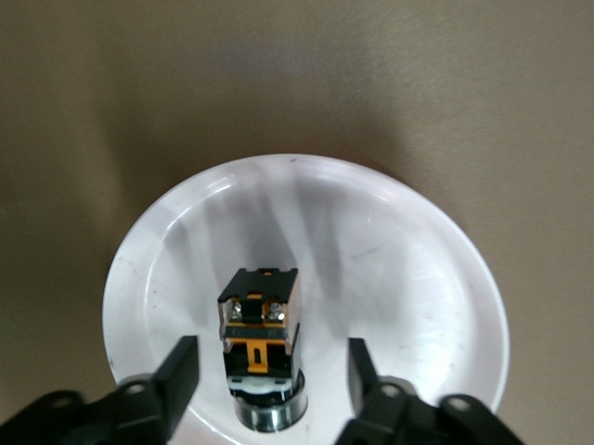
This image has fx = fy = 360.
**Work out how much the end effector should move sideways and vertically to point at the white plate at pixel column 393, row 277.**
right: 2.1 in and up: 1.4 in

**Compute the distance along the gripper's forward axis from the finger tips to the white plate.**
0.2 in

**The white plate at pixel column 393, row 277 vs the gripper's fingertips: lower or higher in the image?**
higher

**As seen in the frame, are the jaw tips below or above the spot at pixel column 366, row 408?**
above

